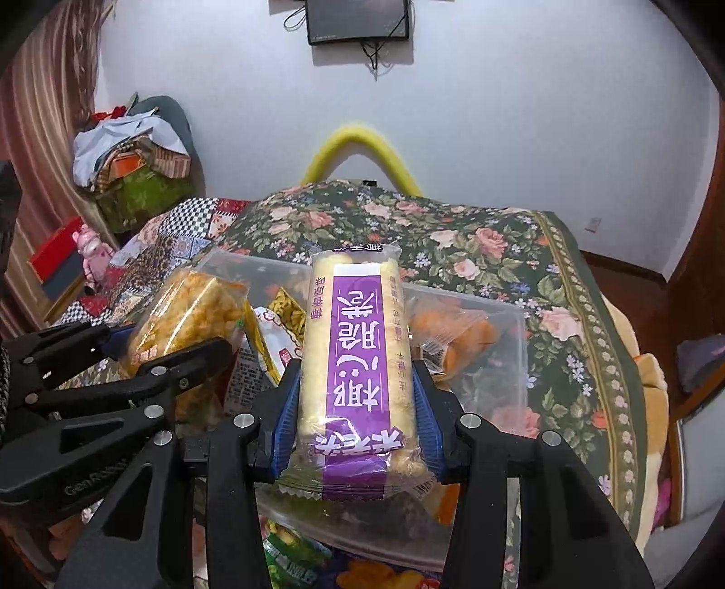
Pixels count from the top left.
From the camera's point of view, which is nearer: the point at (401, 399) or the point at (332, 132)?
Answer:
The point at (401, 399).
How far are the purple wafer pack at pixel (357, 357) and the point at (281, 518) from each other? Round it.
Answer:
3 inches.
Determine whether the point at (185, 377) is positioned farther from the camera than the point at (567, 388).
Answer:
No.
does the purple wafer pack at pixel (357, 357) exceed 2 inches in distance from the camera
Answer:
Yes.
